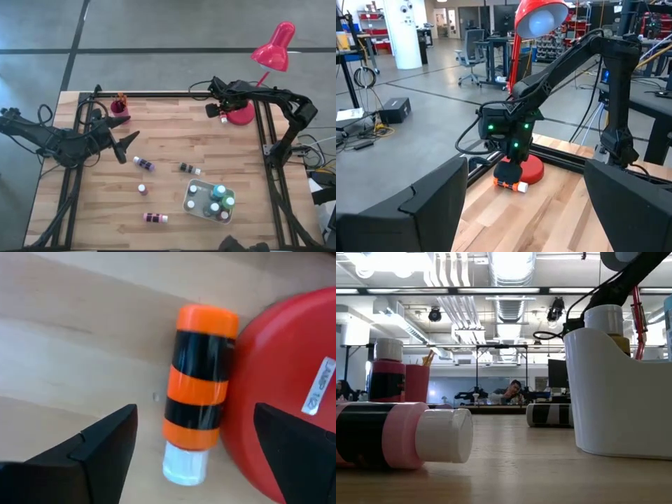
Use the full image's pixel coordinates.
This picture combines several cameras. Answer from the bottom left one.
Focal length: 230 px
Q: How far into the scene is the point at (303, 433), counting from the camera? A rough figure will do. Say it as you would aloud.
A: seven centimetres
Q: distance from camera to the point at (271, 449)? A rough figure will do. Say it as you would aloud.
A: nine centimetres
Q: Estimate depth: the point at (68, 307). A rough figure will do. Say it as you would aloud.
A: fourteen centimetres
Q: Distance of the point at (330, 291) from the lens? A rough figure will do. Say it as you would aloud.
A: twelve centimetres
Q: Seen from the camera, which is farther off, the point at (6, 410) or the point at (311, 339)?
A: the point at (6, 410)
